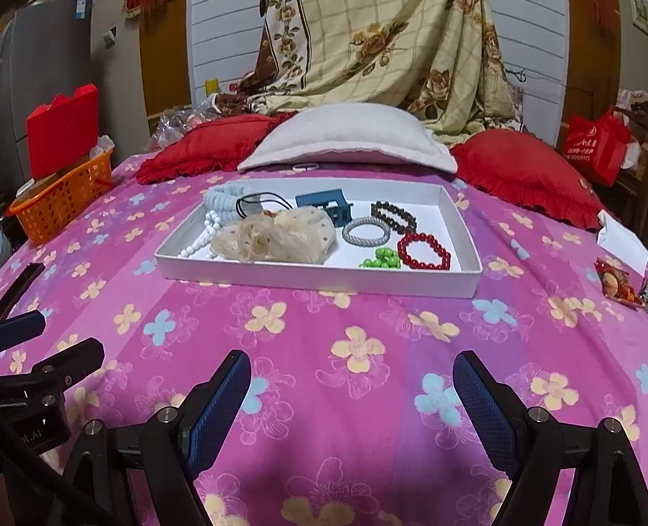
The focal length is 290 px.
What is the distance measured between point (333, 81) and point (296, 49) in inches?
9.32

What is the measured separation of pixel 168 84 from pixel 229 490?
1656 millimetres

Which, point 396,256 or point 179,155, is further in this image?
point 179,155

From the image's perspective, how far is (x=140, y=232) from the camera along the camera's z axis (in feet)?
1.33

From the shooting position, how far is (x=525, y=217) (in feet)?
1.27

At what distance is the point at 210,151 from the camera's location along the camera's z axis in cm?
60.5

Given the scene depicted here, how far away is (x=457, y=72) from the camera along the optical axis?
2.681ft

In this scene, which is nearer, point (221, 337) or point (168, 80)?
point (221, 337)

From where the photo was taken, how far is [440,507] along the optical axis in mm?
112

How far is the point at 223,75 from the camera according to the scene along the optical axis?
1114 millimetres

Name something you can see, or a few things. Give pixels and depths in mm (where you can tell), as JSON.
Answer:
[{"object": "white tray", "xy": [317, 276], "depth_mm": 266}, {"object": "orange basket", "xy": [60, 202]}, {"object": "blue clip", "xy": [326, 202]}, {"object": "cream scrunchie", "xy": [275, 235], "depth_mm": 270}, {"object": "red bead bracelet", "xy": [424, 252]}, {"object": "grey bracelet", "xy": [367, 231]}]

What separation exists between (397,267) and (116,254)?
397mm

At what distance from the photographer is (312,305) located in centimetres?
25.9

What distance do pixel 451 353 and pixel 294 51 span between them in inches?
47.38

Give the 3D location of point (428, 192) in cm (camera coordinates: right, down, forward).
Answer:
(15.5, -10.7, 40.8)

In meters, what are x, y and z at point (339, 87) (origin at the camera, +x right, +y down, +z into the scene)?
(0.045, -0.652, 0.932)

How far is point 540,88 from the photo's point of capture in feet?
2.73

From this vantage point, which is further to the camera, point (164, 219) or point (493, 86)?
point (493, 86)
